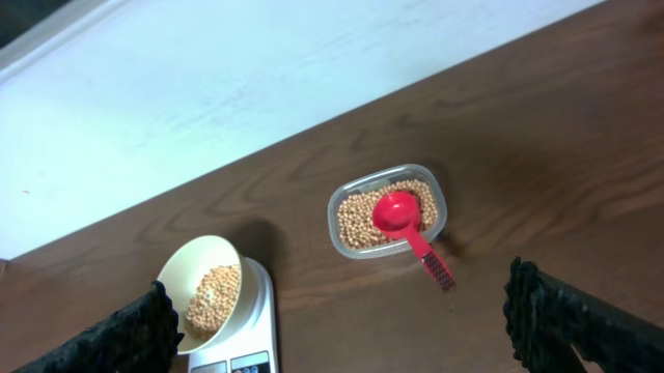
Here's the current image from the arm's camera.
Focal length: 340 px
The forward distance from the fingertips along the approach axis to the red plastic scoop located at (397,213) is 0.339 metres.
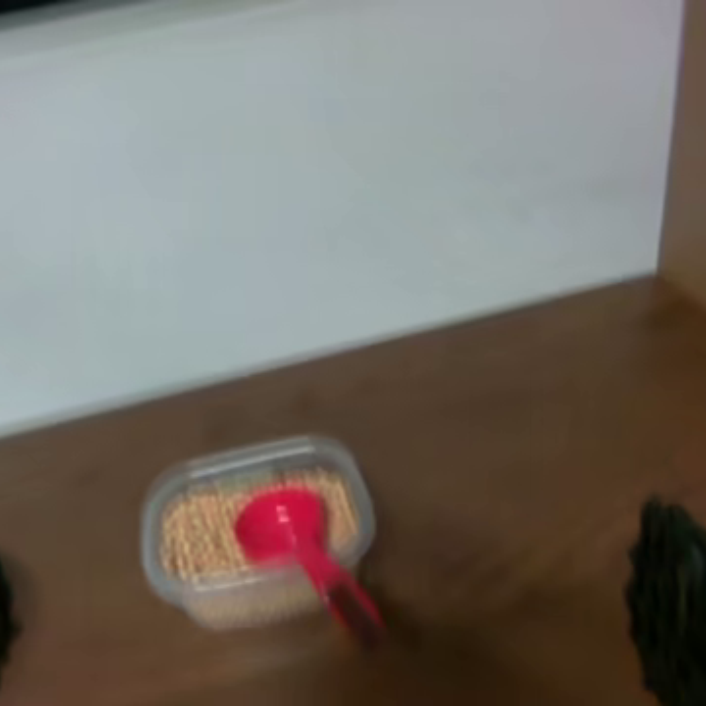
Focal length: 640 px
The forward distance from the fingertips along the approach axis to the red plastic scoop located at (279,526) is 0.288 metres.
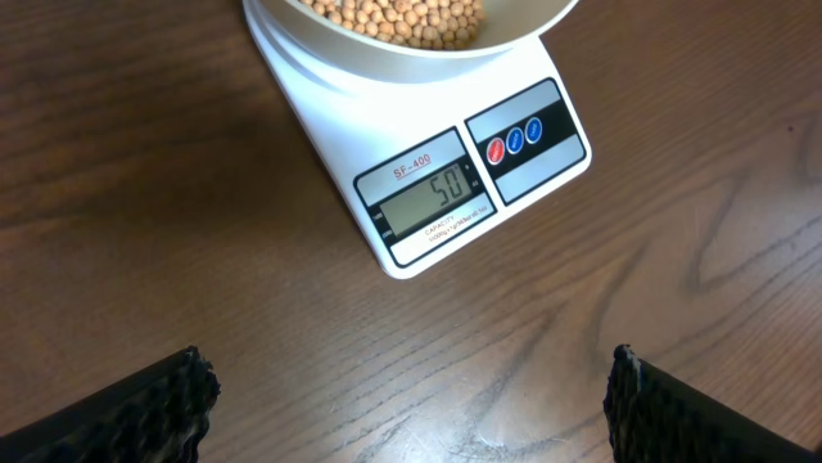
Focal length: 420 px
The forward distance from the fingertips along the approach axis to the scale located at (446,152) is 0.157 metres.
